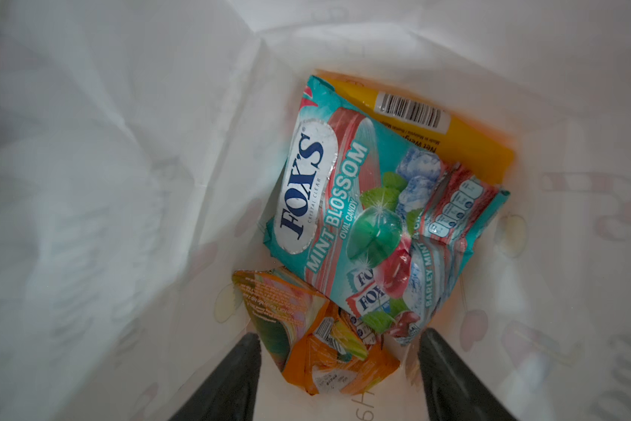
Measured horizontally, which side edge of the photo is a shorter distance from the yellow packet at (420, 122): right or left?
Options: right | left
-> right
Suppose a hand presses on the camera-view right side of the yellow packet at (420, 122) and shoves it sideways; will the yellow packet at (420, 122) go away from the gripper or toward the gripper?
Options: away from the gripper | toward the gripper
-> toward the gripper
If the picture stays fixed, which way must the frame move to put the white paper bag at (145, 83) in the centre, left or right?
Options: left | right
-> left
